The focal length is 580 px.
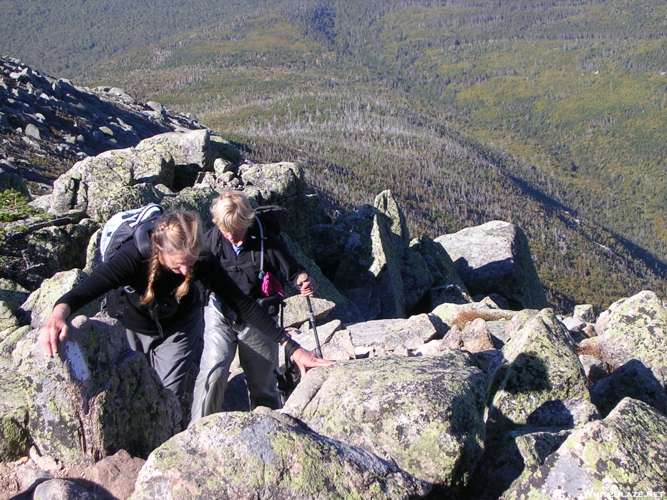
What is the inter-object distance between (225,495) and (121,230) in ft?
10.5

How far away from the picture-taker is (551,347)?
25.9ft

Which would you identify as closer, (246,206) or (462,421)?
(462,421)

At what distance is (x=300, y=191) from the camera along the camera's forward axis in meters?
21.7

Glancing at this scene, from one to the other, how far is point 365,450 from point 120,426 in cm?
248

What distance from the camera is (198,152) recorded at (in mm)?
20250

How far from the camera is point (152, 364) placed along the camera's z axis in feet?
21.7

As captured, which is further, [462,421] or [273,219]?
[273,219]

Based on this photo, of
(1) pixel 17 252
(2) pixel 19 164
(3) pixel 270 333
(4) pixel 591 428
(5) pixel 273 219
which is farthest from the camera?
(2) pixel 19 164

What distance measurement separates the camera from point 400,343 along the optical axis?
40.8ft

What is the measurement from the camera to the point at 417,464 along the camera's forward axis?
535 centimetres

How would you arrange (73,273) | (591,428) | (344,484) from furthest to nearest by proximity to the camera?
(73,273) > (591,428) > (344,484)

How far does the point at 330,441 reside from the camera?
16.8ft

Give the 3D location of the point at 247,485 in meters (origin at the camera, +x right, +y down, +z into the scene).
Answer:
(-0.67, 1.84, 4.53)

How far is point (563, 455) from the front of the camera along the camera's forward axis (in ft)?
18.2

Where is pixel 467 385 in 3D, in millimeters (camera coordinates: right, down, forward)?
(1419, 1439, 6137)

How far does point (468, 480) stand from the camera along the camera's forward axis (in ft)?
18.9

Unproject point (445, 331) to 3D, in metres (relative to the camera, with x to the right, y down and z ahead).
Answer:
(2.68, 1.95, 13.79)

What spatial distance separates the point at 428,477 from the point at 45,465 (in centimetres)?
363

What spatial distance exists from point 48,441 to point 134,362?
105 cm

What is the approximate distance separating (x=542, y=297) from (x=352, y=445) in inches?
1264

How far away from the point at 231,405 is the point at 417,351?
161 inches

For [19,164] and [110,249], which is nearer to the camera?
[110,249]
